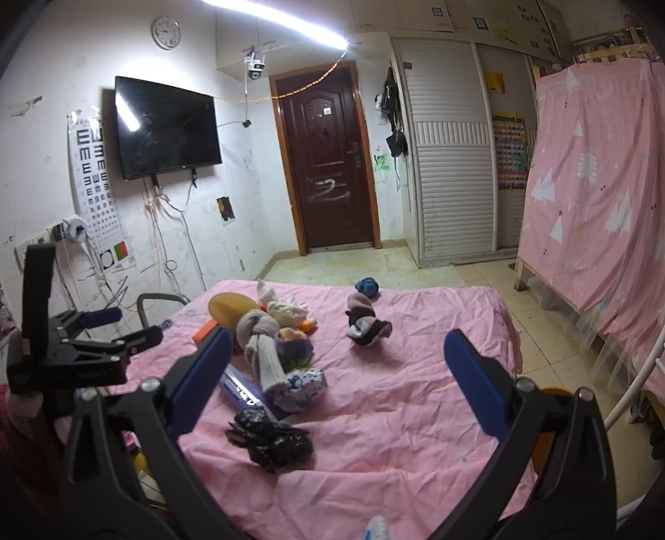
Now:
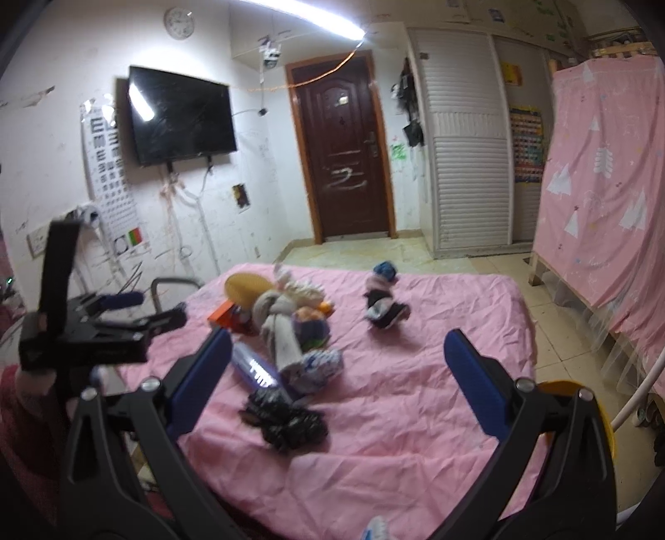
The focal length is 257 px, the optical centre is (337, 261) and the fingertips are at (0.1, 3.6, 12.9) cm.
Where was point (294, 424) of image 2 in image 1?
[280, 443]
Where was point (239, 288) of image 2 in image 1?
[222, 308]
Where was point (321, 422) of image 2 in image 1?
[306, 440]
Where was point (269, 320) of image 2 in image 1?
[253, 339]
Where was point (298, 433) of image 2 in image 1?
[284, 451]
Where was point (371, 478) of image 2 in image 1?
[356, 493]
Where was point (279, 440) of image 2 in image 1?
[266, 459]
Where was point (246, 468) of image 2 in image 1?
[235, 486]
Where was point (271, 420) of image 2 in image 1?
[257, 441]
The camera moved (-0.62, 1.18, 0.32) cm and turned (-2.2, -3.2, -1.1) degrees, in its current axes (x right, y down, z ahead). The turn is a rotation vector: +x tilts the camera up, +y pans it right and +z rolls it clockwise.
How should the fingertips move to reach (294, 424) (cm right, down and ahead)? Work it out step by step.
In image 1: (280, 443)
Lens distortion: too large to triangulate
Depth ≈ 16.9 cm
Right of the camera ≈ -3.3 cm
Down from the camera ≈ 12.7 cm
Offset = (right, down, depth) - fingertips = (-3.3, 12.7, 16.9) - (0.1, 3.6, 12.9) = (-3.4, 9.1, 4.0) cm
Between the fingers? no
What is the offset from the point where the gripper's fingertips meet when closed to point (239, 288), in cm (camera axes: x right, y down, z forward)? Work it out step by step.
In image 1: (222, 308)
Lens distortion: small
With the camera's turn undone = (222, 308) rotated by (2.2, 3.2, 1.1) degrees = (239, 295)
Parallax in y = 295 - 288 = 7 px, too small to triangulate
Depth ≈ 32.7 cm
Right of the camera ≈ -13.2 cm
Down from the camera ≈ 3.5 cm
Offset = (right, down, depth) - fingertips = (-13.2, 3.5, 32.7) - (0.1, 3.6, 12.9) = (-13.3, -0.1, 19.8) cm
Between the fingers? no
